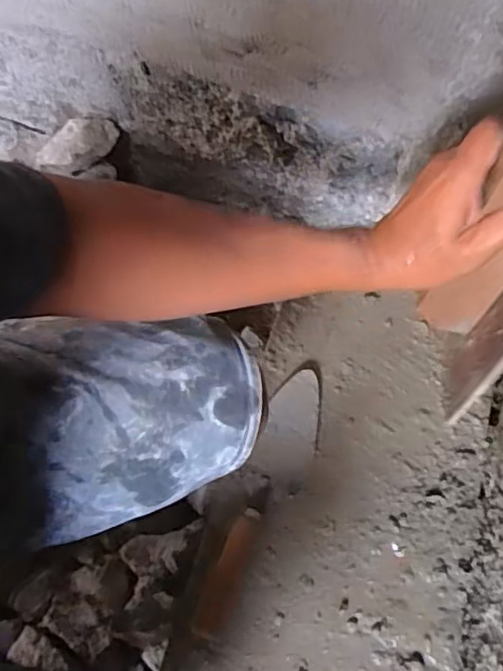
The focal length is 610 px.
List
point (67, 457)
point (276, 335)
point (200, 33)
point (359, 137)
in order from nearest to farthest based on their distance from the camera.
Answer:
point (67, 457)
point (200, 33)
point (359, 137)
point (276, 335)

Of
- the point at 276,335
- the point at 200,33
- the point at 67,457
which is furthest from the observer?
the point at 276,335

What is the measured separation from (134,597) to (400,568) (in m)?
0.31

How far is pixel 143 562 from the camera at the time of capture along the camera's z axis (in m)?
0.76

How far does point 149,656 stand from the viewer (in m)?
0.73

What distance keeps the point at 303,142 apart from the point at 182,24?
20.9cm

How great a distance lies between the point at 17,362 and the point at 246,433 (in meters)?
0.18

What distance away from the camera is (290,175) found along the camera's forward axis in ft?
2.72

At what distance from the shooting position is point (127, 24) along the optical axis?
2.105 feet

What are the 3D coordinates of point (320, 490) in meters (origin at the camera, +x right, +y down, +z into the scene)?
(0.081, 0.183, 0.732)

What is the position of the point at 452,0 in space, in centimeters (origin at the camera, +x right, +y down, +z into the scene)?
(16.0, -26.7, 47.7)

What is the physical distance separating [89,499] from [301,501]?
308 mm

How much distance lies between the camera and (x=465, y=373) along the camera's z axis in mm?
543

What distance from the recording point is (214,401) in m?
0.47

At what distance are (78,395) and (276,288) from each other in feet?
0.55

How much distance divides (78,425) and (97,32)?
0.47m

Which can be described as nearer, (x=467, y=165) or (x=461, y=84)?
(x=467, y=165)

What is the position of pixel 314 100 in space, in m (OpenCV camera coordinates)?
(0.068, -0.254, 0.653)

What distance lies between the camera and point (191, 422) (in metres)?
0.47

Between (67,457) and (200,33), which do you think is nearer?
(67,457)

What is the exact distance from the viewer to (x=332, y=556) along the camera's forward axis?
70.5 centimetres

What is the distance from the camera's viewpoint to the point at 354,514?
28.43 inches

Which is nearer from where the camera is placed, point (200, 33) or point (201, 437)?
point (201, 437)
